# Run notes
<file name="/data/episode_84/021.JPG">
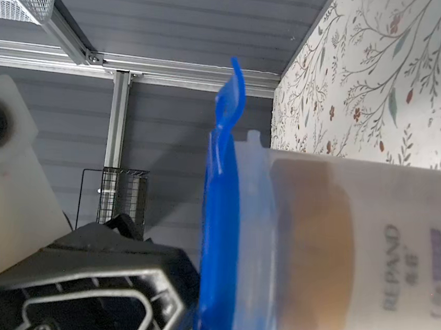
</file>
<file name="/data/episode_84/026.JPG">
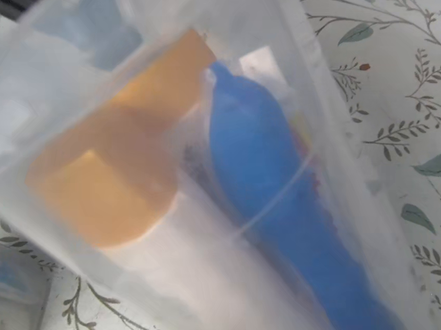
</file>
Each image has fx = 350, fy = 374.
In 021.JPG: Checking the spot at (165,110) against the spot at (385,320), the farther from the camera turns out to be the spot at (165,110).
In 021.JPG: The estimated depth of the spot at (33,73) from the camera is 85.0 centimetres.
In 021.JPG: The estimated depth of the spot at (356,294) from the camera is 9.6 centimetres.
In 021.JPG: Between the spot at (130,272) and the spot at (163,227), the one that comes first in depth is the spot at (130,272).
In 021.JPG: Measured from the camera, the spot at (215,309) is 8.8 centimetres away.
